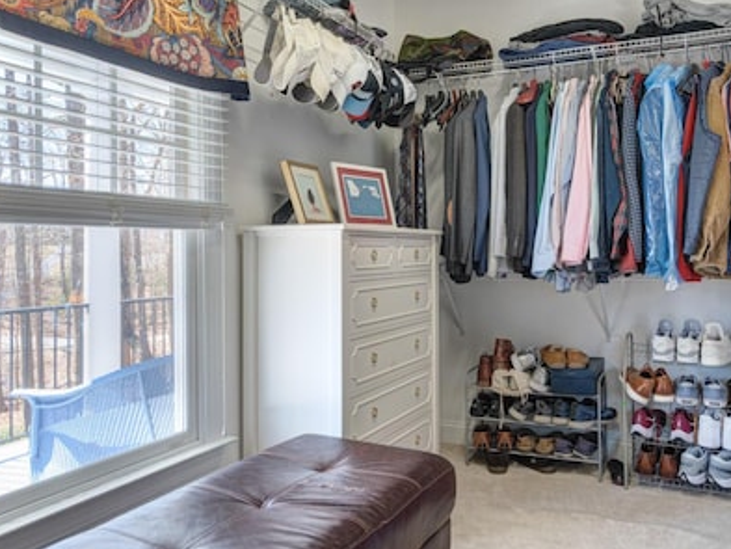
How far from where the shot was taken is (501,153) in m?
2.83

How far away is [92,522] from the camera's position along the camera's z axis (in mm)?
1882

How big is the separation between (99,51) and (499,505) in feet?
7.22

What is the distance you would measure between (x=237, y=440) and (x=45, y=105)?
132 cm

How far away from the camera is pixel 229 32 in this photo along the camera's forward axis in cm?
208

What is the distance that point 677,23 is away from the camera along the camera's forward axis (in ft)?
8.36

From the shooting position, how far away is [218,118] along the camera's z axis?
2.27 metres

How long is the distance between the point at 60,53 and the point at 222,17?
1.69 feet

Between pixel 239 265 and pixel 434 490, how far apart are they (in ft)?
3.82

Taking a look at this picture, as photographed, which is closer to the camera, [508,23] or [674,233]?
[674,233]

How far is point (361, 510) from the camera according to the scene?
1.45 meters

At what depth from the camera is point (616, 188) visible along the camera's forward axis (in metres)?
2.53

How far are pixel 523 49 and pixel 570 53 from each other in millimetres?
222

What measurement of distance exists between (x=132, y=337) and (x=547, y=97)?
198cm

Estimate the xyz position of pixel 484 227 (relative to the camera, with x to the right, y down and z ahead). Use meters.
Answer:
(0.57, -0.22, 2.89)

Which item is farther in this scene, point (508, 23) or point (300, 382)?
point (508, 23)

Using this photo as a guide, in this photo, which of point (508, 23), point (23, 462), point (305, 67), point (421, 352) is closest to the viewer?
point (23, 462)

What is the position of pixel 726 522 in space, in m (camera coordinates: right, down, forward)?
(1.43, 0.98, 2.35)

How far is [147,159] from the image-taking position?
210 centimetres

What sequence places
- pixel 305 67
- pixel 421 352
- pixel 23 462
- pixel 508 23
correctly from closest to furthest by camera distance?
pixel 23 462 → pixel 305 67 → pixel 421 352 → pixel 508 23

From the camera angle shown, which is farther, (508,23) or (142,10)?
(508,23)

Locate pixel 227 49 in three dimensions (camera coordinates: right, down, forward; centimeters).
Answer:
(-44, -74, 206)

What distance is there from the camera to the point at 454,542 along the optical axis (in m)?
2.27
